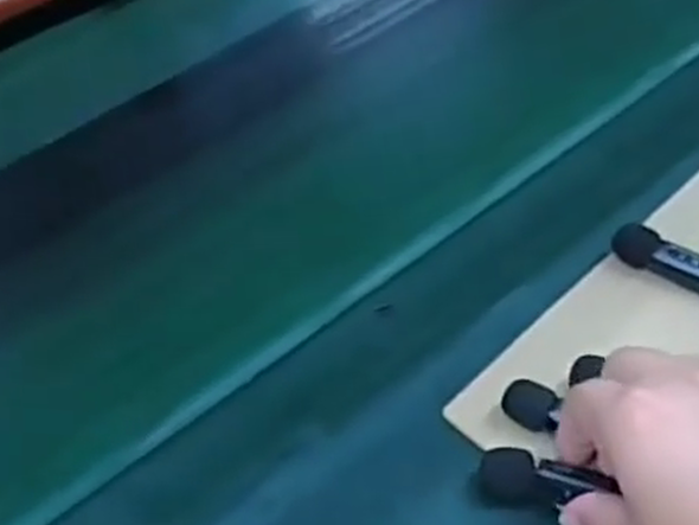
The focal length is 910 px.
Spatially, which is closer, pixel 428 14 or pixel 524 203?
pixel 524 203

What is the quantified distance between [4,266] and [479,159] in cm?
27.8

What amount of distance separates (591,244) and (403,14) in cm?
26.1

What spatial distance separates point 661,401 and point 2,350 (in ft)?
1.010

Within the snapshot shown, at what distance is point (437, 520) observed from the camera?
1.241ft

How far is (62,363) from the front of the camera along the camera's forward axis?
0.444m

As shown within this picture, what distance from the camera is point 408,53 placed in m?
0.636

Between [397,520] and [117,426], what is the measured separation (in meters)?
0.140

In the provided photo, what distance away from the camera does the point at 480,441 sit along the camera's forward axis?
0.402 m

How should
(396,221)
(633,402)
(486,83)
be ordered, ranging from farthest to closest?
(486,83), (396,221), (633,402)

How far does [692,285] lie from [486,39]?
0.256 m

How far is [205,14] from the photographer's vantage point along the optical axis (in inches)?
29.80

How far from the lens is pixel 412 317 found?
0.456 metres

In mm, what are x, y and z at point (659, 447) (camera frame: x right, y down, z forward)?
(99, 60, 303)

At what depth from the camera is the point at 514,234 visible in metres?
0.501

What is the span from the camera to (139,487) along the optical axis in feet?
1.281

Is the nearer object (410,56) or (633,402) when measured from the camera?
(633,402)

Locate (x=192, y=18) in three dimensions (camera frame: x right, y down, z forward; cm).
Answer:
(-13.0, -20.0, 75.3)

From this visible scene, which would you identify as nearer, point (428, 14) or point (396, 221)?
point (396, 221)

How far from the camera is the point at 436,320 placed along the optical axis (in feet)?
1.484

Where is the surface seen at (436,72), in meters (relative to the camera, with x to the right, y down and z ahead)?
(0.056, -0.124, 0.617)

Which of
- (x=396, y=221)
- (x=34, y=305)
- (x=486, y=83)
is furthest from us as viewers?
(x=486, y=83)

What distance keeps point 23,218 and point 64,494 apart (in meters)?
0.197
